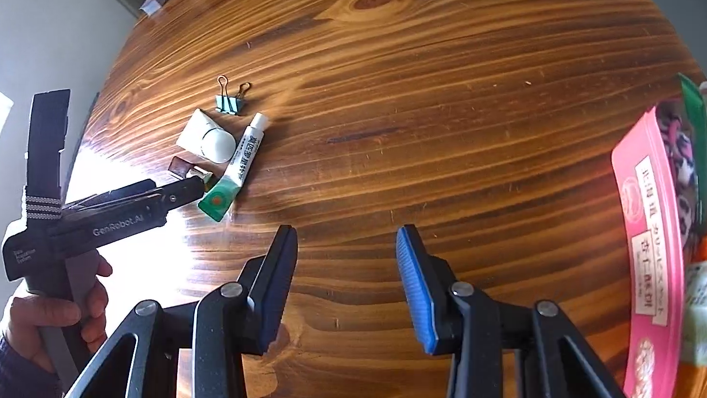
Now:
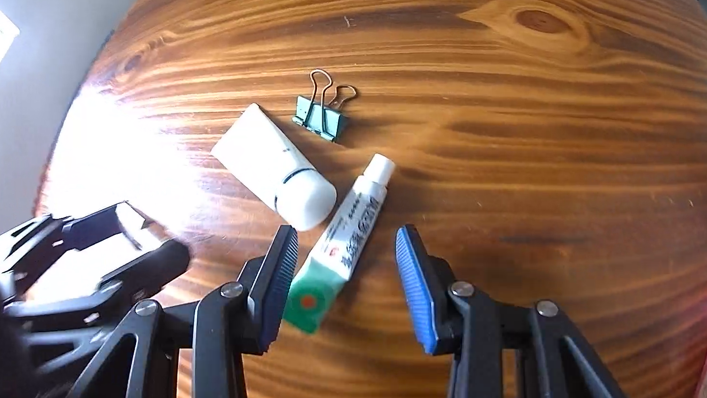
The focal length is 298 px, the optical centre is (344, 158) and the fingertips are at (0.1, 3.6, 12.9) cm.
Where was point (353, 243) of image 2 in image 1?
[242, 164]
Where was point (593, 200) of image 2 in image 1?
[403, 101]
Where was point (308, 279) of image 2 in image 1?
[217, 188]
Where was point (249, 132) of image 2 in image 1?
[195, 124]
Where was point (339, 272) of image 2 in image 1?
[236, 182]
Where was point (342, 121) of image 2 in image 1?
[240, 102]
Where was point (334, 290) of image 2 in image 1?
[232, 193]
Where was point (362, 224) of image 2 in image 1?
[246, 152]
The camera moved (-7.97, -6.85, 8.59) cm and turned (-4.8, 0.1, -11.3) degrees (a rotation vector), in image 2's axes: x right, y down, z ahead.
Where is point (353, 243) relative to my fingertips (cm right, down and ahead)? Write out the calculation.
In image 1: (242, 164)
Lens distortion: small
With the camera's turn undone = (242, 164) rotated by (4.8, -0.1, 11.3) degrees = (244, 119)
Disparity in y = 119 - 243 = -124 px
Pixels from centre = 119 - 158 = -39 px
Depth = (focal length · move down - pixels from centre · move ahead) / disparity = (298 · (-6.85) - (-39) · 8.59) / (-124) = (-2041.3 - (-335.01)) / (-124) = -1706.29 / (-124) = 13.8 cm
Right of the camera = (x - centre x) · depth / focal length = (353 - 344) · 13.8 / 298 = 0.4 cm
Down from the camera = (y - centre y) · depth / focal length = (243 - 158) · 13.8 / 298 = 3.9 cm
Offset = (right, down, depth) - fingertips = (0.4, 3.9, 13.8) - (0.1, 3.6, 12.9) = (0.3, 0.3, 0.9) cm
Between the fingers? maybe
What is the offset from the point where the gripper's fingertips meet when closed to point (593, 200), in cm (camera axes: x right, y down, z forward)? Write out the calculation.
In image 1: (403, 101)
Lens distortion: too large to triangulate
Estimated depth ≈ 11.2 cm
Right of the camera ≈ 12.8 cm
Down from the camera ≈ 2.1 cm
Offset = (right, down, depth) - fingertips = (12.8, 2.1, 11.2) - (0.1, 3.6, 12.9) = (12.7, -1.5, -1.7) cm
Between the fingers? no
